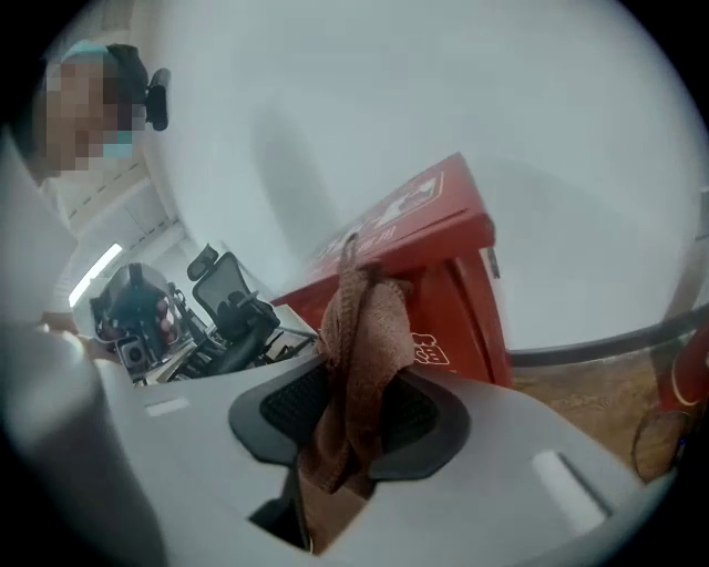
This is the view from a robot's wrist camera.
How much distance separates the camera from the spot at pixel <315, 381>, in centimeters? Just the number.

8.2

Depth comparison between the cloth near <356, 333> and the spot at pixel <411, 385>: which is farther?

cloth near <356, 333>

How far does the spot at pixel <434, 164> lie from the point of view of this shot, in centimeters? Just the number.

18.9

Please report the distance between the lens and the spot at pixel <301, 420>. (in centimeters) Just the number.

7.1

how far between the spot at pixel <381, 300> and the spot at pixel <374, 315>
(in centimeters) Just the number.

1.0

If I'm looking through this camera, how far away is the spot at pixel <381, 300>, in centimeters? Just the number.

9.4

What's the as-the-crow-flies distance from the spot at pixel <315, 381> to the cloth near <356, 333>, in centimeters? Just the number.

3.5

